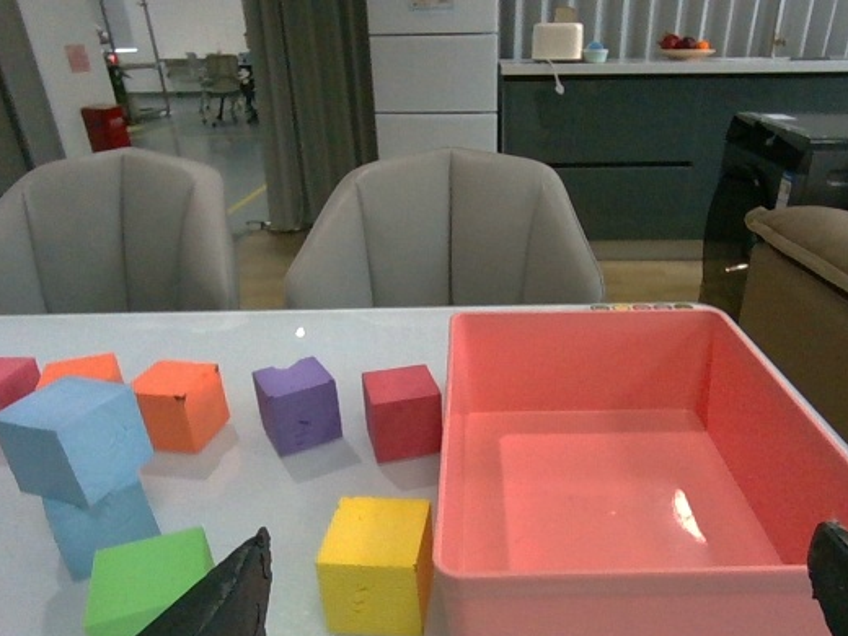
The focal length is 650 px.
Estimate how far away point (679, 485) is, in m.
0.535
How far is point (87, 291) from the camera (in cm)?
108.4
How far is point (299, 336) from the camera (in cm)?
81.2
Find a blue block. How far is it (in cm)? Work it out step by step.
Position in the image: (74, 439)
Edges: (13, 473), (139, 410)
Apparent size = sqrt((139 - 13)^2 + (473 - 410)^2) = 141 px
Actual size: about 8.8 cm
Distance from the camera = focal length * actual size / apparent size = 650 * 8.8 / 141 = 40.6 cm
